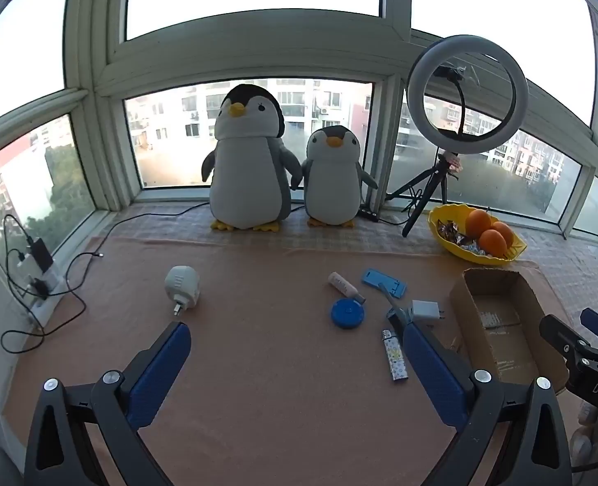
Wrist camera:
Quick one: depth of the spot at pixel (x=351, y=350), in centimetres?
31.7
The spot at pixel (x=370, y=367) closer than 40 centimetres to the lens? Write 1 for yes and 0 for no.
1
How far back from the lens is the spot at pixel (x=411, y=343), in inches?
3.7
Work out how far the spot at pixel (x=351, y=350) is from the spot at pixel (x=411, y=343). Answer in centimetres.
24.6
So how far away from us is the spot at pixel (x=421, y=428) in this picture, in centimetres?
22.0
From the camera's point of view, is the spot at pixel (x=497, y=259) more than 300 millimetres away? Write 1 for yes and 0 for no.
1
